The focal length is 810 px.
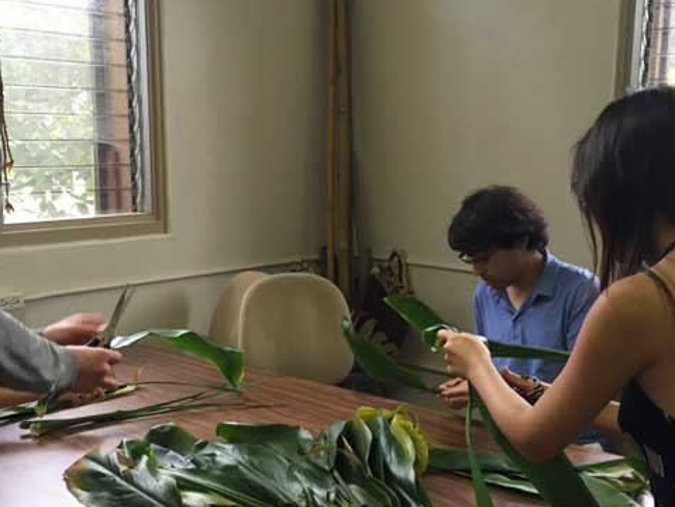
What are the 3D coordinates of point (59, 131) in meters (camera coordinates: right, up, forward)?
(-1.02, 0.44, 3.06)

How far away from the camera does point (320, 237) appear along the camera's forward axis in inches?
156

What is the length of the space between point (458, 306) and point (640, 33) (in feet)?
4.45

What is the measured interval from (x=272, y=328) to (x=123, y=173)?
3.08 feet

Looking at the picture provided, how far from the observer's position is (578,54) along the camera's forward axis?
321cm

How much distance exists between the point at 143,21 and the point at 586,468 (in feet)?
7.99

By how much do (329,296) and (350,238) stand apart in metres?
1.05

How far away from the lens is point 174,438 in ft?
5.52

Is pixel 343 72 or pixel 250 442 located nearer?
pixel 250 442

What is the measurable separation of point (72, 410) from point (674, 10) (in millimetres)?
2560

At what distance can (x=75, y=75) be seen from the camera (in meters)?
3.09

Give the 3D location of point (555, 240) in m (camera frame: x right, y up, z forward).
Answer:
(0.90, 0.05, 3.32)

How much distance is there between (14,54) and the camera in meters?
2.90

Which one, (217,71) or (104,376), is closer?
(104,376)

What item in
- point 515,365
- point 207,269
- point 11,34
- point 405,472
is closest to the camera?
point 405,472

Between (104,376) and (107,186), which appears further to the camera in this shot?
(107,186)

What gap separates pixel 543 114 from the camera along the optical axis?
131 inches

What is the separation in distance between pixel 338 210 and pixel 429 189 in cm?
44

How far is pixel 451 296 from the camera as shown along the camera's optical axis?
3.68m

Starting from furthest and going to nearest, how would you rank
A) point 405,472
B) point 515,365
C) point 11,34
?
point 11,34
point 515,365
point 405,472

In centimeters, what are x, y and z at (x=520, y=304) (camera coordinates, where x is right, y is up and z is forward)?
(52, -15, 227)

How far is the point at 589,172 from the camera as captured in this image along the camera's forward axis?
3.48 ft

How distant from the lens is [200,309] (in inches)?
135
